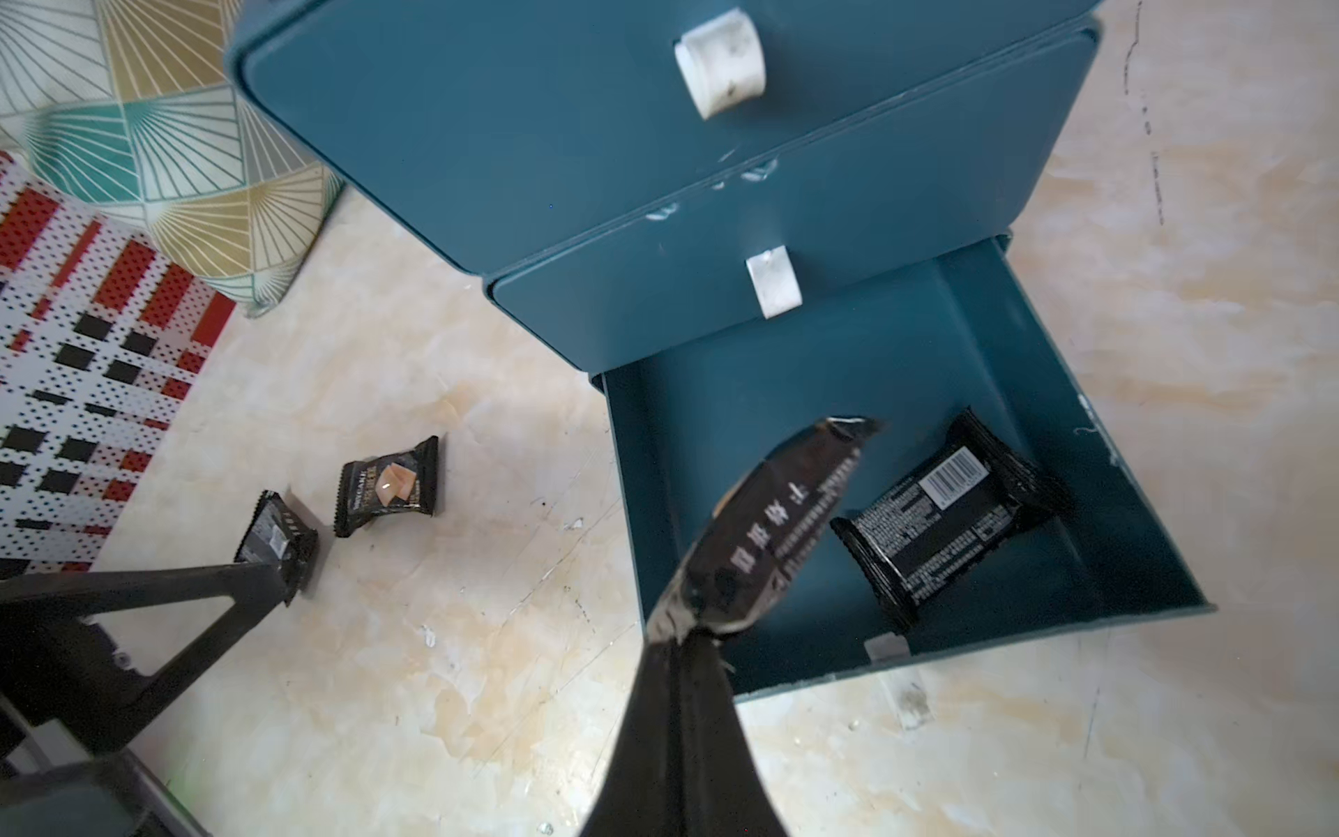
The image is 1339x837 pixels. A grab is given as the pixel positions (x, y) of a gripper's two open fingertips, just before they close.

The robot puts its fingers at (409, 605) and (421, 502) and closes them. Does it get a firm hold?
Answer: No

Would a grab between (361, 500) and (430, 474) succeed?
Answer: No

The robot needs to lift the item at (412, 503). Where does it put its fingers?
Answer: [[388, 532], [396, 446]]

